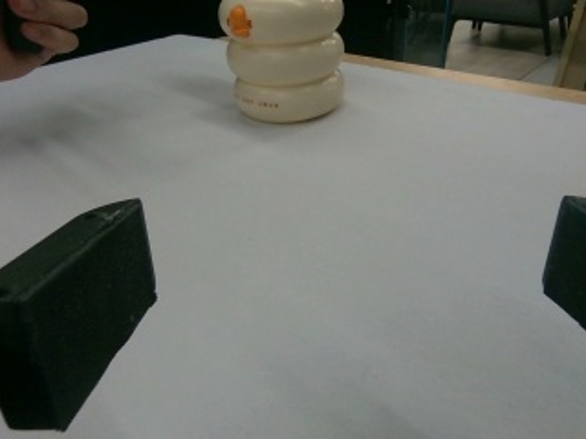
(1) camera to the spot at x=215, y=117 distance pls
Solution: 37.4 centimetres
(2) camera to the spot at x=308, y=64 distance pls
Solution: 31.9 centimetres
(3) camera to the spot at x=279, y=200 distance pls
Solution: 25.3 centimetres
(4) camera to the spot at x=224, y=63 distance pls
Solution: 52.8 centimetres
(5) camera to the spot at x=213, y=161 distance pls
Solution: 30.5 centimetres
(6) camera to the spot at x=193, y=357 distance pls
Solution: 16.5 centimetres
(7) distance from camera to the spot at x=420, y=141?
Solution: 30.2 centimetres
